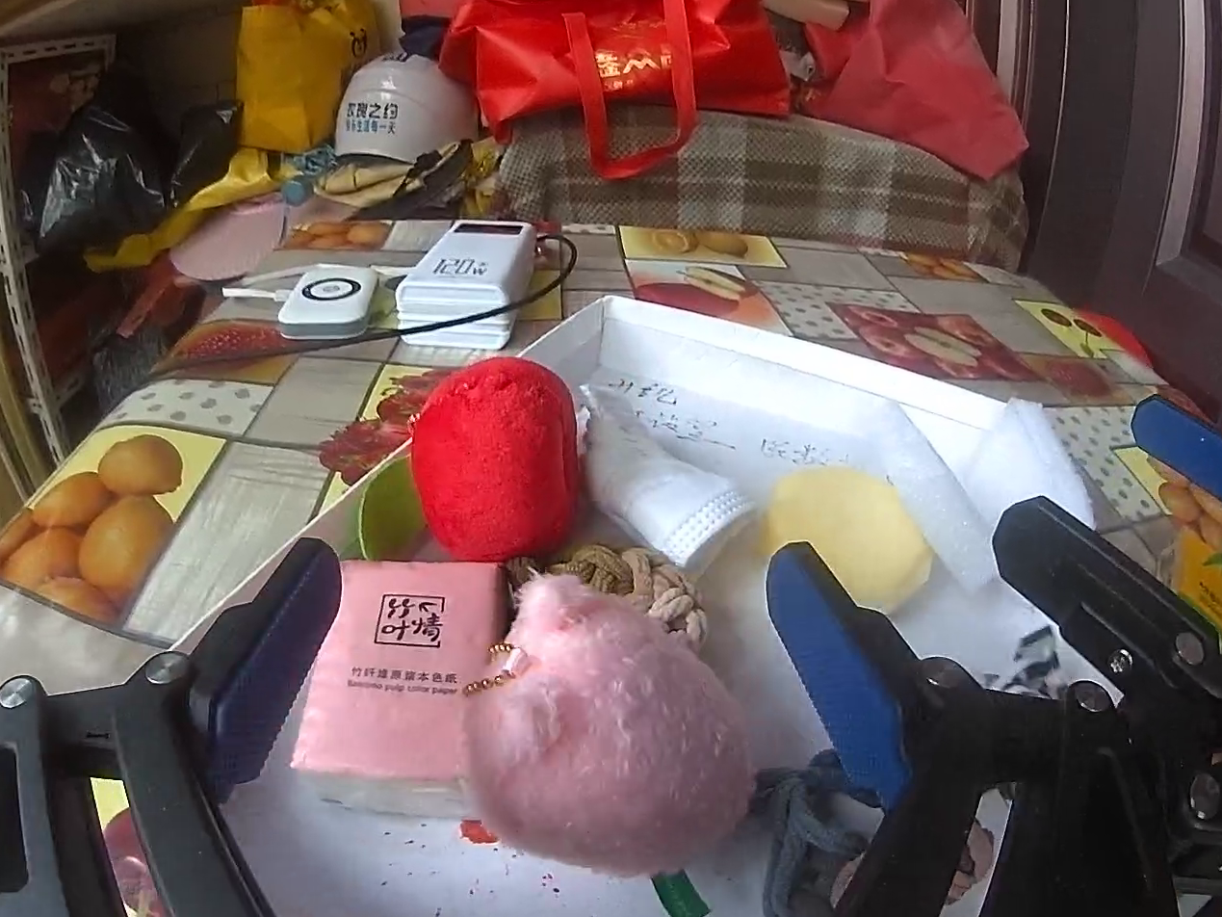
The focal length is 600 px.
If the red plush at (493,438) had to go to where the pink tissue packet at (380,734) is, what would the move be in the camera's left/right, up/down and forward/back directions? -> 2.3cm left / 6.6cm down / 4.9cm back
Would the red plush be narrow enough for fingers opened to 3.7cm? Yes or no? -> No
